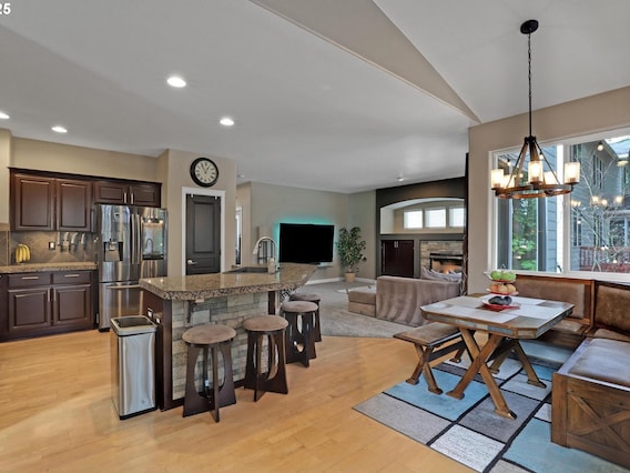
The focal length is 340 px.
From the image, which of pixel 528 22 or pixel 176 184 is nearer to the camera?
pixel 528 22

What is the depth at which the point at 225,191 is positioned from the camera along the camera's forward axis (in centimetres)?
590

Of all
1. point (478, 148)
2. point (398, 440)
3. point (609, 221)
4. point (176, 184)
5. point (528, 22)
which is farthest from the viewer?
point (176, 184)

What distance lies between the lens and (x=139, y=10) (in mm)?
2184

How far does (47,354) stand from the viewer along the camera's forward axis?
3.81m

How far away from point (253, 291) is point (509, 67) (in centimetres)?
319

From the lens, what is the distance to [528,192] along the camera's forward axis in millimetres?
3335

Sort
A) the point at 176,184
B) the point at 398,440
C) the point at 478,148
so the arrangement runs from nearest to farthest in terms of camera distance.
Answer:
the point at 398,440 < the point at 478,148 < the point at 176,184

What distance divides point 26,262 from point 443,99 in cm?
584

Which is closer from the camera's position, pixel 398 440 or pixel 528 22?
pixel 398 440

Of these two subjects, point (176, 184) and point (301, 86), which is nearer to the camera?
point (301, 86)

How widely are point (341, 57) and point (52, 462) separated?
336cm

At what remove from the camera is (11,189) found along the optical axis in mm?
4538

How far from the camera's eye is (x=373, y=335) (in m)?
4.55

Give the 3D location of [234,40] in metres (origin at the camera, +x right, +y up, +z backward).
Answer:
(-0.59, 1.44, -2.51)

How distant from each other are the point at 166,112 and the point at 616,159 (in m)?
4.84

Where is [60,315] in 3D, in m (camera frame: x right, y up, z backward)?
(-3.42, -1.07, -4.57)

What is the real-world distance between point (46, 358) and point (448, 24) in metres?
5.15

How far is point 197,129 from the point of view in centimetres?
445

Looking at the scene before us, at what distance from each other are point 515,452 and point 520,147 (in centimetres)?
320

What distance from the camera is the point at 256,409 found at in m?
2.62

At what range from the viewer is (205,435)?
7.47 feet

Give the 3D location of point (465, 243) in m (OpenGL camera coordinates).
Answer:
(2.04, -0.10, -4.62)
